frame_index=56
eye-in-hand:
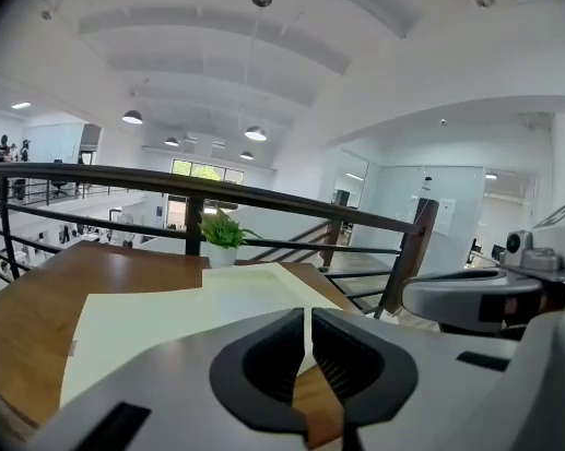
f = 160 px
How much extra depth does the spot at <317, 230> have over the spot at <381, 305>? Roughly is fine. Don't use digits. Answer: Four feet.
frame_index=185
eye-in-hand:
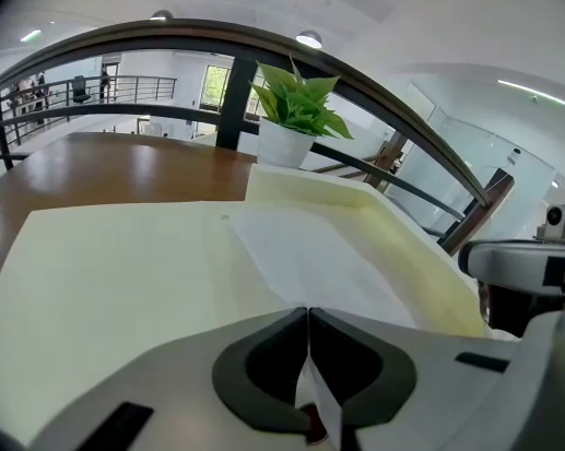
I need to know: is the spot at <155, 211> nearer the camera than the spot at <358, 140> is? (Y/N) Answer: Y.
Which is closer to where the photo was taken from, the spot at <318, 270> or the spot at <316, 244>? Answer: The spot at <318, 270>.
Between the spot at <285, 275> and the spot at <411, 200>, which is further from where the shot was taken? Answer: The spot at <411, 200>.
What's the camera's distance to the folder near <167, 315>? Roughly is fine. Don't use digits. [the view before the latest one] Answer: One foot.
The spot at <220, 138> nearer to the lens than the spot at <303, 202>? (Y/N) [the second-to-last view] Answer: N.
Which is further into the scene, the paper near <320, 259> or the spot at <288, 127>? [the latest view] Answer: The spot at <288, 127>.
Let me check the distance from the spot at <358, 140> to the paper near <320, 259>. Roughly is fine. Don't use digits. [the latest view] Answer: Seven feet.
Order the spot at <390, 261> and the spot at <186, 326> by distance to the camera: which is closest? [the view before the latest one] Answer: The spot at <186, 326>.
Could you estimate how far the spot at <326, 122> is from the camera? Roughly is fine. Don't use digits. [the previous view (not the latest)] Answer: Ten feet.
